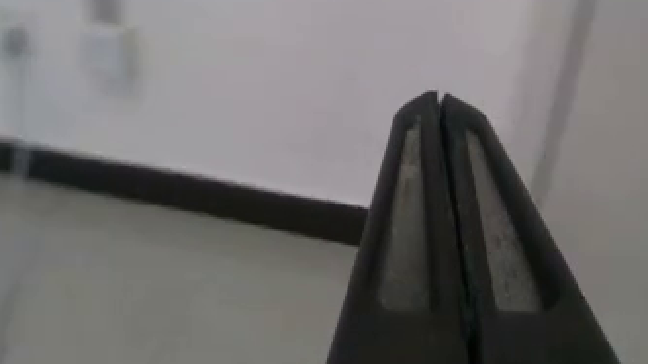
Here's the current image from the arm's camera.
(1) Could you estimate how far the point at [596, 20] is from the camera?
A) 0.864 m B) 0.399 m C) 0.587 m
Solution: B
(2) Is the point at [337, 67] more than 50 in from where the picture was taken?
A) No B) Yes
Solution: A
